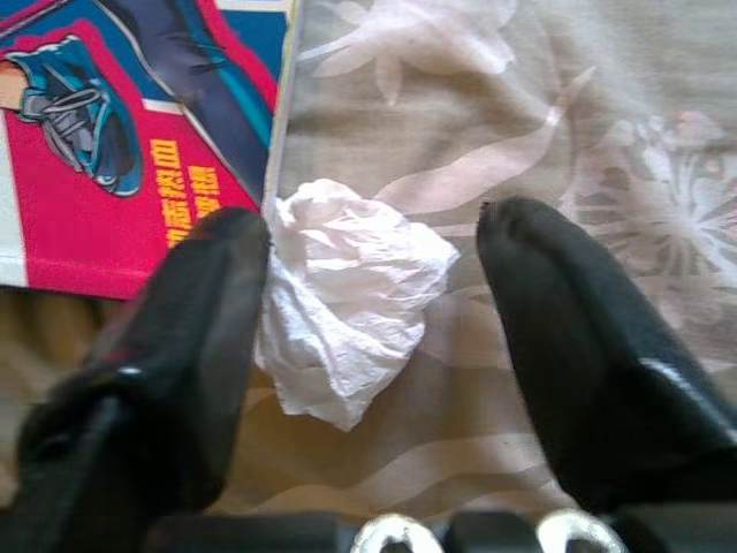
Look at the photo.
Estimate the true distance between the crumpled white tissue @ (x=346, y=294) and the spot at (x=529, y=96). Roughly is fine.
~7 centimeters
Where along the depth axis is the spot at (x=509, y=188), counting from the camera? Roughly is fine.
~11 centimeters
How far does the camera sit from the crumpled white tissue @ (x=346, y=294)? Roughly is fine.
~10 centimeters
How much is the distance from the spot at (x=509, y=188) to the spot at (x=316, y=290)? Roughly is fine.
~5 centimeters
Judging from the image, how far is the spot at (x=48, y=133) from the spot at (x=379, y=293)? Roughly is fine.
~9 centimeters
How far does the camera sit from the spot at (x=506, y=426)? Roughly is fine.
~11 centimeters
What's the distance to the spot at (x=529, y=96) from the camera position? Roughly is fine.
~11 centimeters
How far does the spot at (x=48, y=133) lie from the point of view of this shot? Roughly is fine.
~11 centimeters
